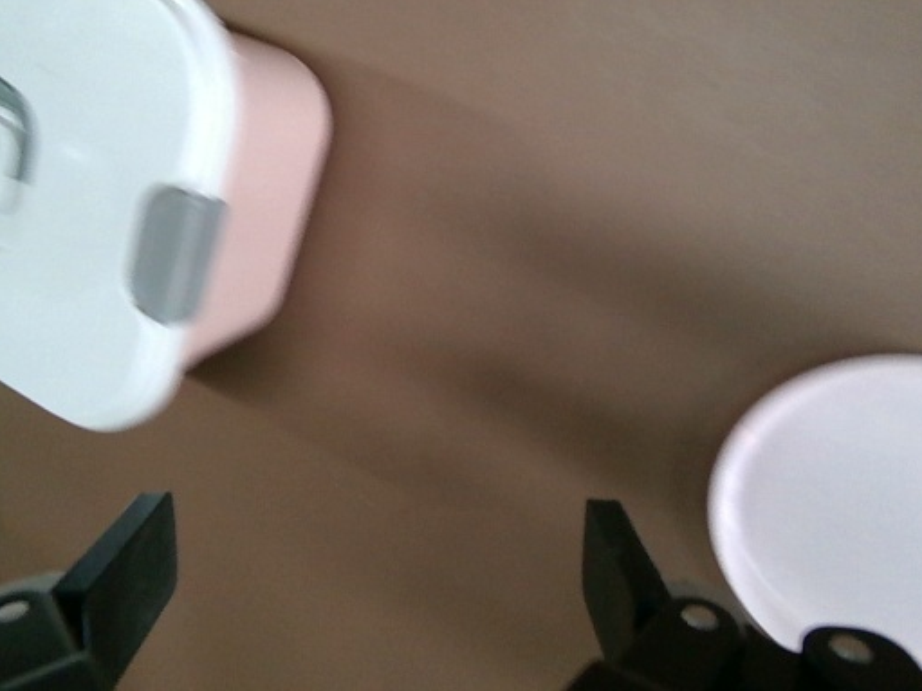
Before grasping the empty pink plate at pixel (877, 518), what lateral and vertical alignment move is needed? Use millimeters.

Right 250 mm, down 100 mm.

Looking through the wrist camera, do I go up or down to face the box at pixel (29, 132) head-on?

Up.

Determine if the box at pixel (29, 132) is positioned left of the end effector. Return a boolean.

True

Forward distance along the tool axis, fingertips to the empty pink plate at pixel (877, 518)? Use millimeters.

191 mm.

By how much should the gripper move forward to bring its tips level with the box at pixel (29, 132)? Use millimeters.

200 mm.

